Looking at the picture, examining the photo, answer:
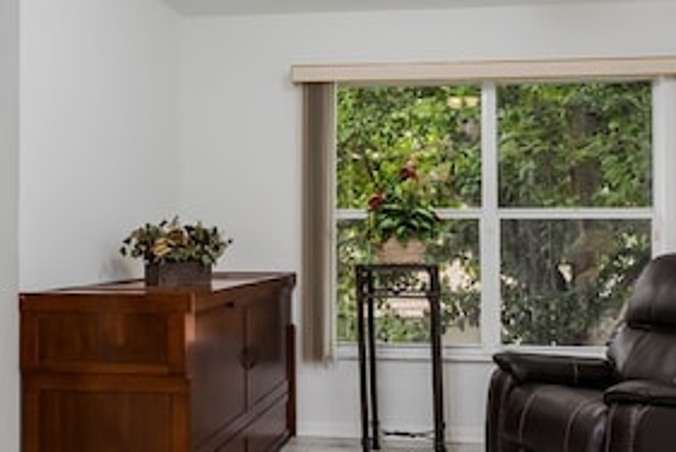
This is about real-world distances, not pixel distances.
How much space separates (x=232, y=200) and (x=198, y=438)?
1.82 m

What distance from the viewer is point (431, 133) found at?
4398mm

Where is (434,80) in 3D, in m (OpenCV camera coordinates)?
(0.53, -0.79, 4.23)

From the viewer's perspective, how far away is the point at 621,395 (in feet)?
8.78

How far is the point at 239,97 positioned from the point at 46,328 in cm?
201

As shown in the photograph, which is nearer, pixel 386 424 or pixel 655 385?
pixel 655 385

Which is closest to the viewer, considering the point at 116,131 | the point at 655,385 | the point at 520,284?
the point at 655,385

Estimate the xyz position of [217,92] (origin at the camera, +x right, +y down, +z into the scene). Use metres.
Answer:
(-0.68, -0.75, 4.46)

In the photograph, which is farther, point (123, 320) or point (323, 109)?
point (323, 109)

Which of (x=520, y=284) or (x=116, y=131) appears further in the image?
(x=520, y=284)

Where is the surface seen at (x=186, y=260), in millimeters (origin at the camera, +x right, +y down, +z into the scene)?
(-605, 145, 3119)

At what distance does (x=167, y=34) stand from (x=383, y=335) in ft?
6.69

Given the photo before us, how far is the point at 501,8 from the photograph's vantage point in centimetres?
420

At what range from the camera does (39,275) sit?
2.97m

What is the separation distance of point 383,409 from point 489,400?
3.45 feet

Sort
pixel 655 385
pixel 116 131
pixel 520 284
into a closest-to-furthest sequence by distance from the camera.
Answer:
1. pixel 655 385
2. pixel 116 131
3. pixel 520 284

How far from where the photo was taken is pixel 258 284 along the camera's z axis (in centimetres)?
369

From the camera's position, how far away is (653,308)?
3327 millimetres

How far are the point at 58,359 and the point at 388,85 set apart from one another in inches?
93.0

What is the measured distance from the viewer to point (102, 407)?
279 centimetres

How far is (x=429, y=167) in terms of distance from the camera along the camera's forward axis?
14.4 ft

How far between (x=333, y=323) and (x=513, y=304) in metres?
1.02

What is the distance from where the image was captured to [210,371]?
9.94ft
